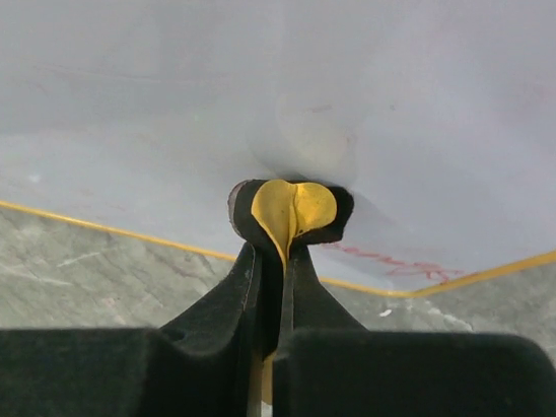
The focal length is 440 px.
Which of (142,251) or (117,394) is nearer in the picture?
(117,394)

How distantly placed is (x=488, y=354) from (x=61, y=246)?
0.30m

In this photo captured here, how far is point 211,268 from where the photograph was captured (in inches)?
11.31

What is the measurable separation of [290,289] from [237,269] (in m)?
0.02

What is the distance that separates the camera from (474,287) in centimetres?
28.0

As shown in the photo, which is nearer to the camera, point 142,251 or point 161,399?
point 161,399

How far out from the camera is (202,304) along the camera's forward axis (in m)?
0.09

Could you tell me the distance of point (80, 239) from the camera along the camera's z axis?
288 mm

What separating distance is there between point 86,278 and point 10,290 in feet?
0.18

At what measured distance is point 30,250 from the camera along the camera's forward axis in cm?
29.2

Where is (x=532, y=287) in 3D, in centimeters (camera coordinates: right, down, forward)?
(16.5, 5.1, 27.8)

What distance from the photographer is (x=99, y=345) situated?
34mm

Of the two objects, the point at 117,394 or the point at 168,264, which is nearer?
the point at 117,394

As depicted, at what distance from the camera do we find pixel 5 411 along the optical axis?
0.03 metres

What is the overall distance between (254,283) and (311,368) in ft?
0.24

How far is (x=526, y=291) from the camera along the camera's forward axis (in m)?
0.28

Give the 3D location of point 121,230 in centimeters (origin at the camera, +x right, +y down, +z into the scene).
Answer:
(-9.8, 1.4, 28.1)

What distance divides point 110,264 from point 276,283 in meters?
0.21

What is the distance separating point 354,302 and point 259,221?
178 millimetres

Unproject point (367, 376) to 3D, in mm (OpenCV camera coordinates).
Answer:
(6, 12, 31)

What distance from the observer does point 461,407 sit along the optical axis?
0.097 feet
